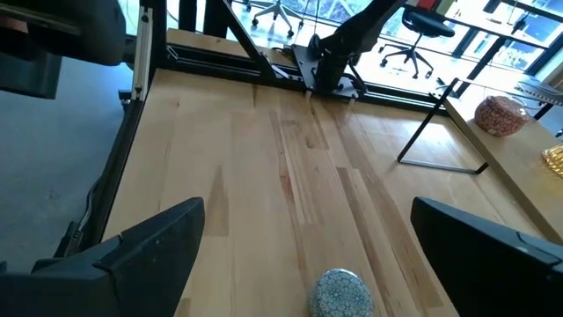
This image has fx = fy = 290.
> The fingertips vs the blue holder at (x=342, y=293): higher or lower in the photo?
Higher.
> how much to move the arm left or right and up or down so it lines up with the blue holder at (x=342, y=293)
Right by 47 millimetres and down by 176 millimetres.
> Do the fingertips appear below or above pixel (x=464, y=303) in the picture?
Above.
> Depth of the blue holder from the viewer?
291 millimetres.
